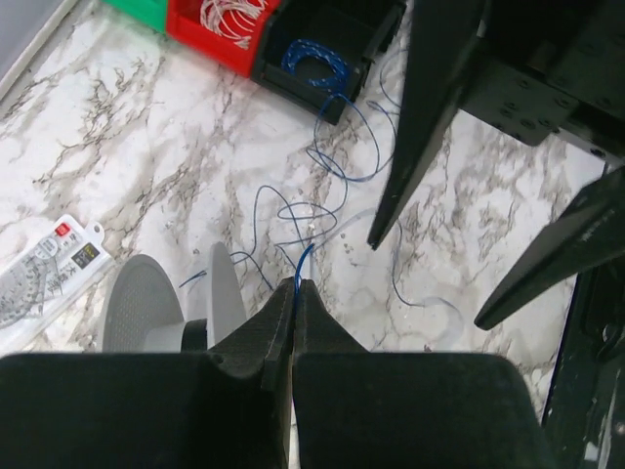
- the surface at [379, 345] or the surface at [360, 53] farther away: The surface at [360, 53].
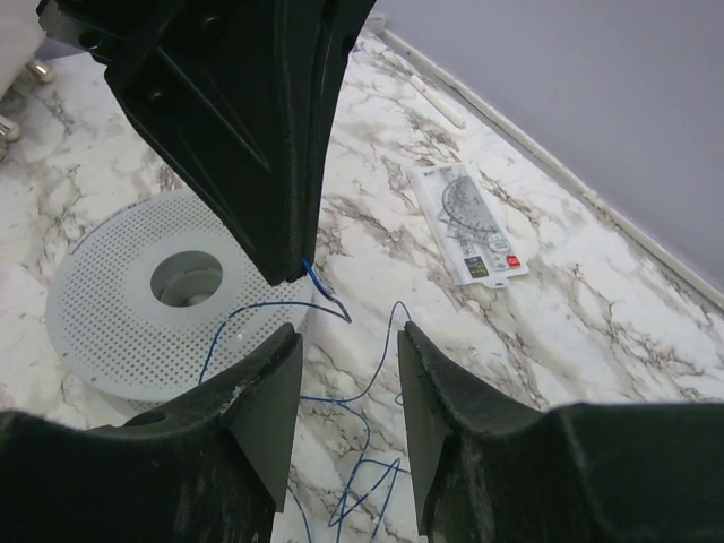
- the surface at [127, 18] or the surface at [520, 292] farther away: The surface at [520, 292].
